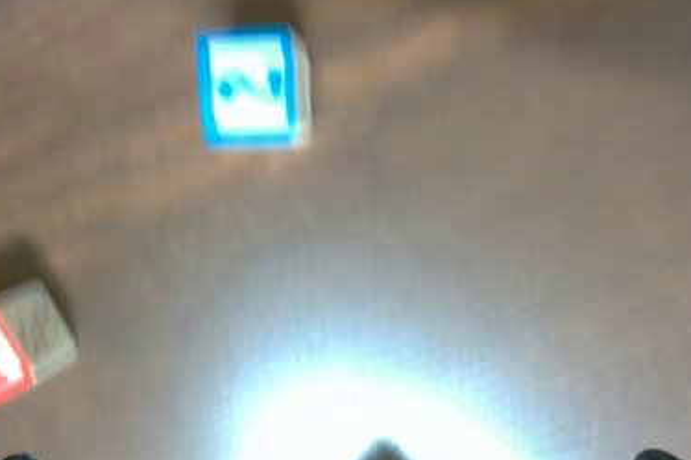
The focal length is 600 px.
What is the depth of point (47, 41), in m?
0.216
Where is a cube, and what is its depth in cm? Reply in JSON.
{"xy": [252, 58], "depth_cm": 17.7}
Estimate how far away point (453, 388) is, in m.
0.224
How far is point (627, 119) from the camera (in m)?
0.196
